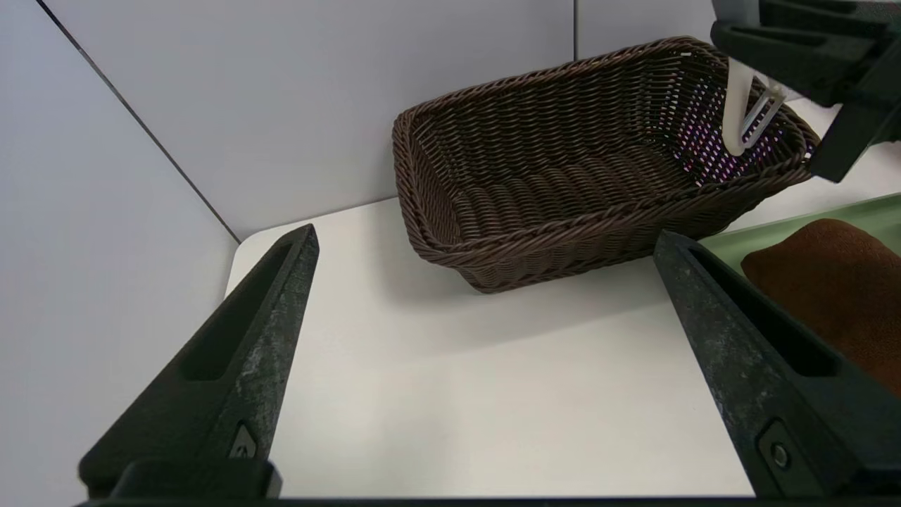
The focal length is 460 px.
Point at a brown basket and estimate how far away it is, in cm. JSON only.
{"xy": [564, 159], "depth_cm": 47.3}
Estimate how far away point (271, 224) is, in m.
0.52
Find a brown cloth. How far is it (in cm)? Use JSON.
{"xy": [827, 273], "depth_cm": 28.9}
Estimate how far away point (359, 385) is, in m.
0.37
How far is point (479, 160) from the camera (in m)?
0.47
